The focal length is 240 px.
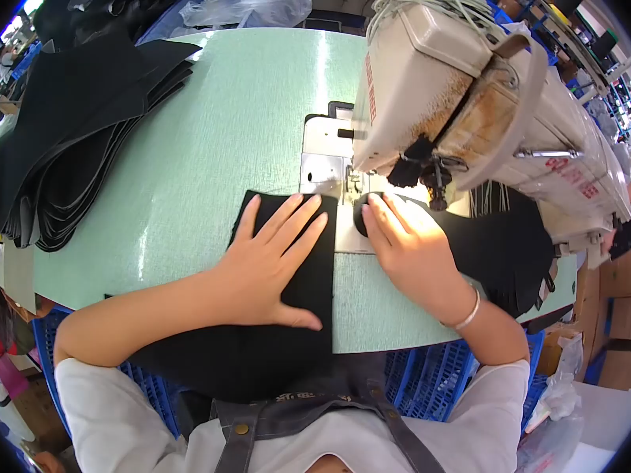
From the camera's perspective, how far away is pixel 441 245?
8.19 inches

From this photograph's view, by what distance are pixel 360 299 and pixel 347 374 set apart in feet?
0.691

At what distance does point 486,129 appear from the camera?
0.333 ft

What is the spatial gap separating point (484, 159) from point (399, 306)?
0.201m

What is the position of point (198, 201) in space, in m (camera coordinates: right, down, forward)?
(-0.138, -0.042, 0.262)

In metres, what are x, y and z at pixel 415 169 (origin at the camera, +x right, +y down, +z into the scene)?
(0.060, -0.040, 0.134)

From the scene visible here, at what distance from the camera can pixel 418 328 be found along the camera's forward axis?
27.1 cm

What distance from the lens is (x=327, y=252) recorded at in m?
0.264

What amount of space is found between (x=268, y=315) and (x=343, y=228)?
0.127 meters

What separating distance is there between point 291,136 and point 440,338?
32.8 cm

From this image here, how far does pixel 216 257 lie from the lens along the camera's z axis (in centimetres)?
25.5

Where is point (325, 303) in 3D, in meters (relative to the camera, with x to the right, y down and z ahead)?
(0.010, 0.073, 0.259)

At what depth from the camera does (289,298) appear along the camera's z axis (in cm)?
24.5

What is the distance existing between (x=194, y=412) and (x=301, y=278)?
28.9 centimetres

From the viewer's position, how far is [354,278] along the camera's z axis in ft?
0.893

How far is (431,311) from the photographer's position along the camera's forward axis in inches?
8.51

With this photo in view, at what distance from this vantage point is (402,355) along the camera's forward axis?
776 millimetres

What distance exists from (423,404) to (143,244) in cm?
80.4
